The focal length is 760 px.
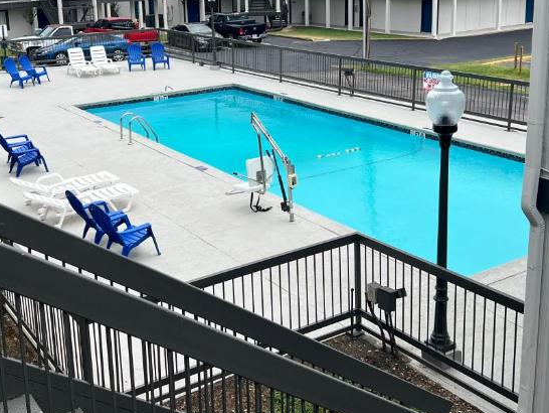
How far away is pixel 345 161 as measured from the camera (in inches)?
783

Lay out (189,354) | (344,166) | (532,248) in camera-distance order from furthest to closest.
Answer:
1. (344,166)
2. (532,248)
3. (189,354)

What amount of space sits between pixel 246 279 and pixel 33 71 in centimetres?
2008

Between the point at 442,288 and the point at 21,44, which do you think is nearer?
the point at 442,288

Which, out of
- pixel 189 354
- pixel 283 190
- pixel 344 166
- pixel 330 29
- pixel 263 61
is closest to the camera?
pixel 189 354

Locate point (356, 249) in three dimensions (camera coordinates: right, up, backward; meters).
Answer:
(1.02, -0.52, -9.67)

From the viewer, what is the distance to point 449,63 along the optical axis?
33253mm

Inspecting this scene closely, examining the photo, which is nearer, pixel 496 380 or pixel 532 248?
pixel 532 248

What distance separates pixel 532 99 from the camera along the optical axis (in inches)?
272

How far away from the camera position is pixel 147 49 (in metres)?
35.2

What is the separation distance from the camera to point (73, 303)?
10.1 feet

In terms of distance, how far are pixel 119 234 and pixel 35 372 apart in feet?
25.1

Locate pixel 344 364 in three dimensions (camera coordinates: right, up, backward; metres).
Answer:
(0.45, -1.01, -5.09)

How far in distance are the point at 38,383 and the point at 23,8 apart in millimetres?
44231

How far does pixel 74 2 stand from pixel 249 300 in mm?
38053

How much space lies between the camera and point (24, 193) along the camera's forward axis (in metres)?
15.3

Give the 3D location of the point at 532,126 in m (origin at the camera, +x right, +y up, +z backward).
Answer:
(2.32, 0.73, -6.96)

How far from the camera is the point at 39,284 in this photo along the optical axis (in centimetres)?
299

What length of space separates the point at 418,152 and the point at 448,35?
25402mm

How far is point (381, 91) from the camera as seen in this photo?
2467cm

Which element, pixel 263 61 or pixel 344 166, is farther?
pixel 263 61

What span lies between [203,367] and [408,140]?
17340 mm

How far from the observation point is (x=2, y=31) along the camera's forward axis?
98.0ft
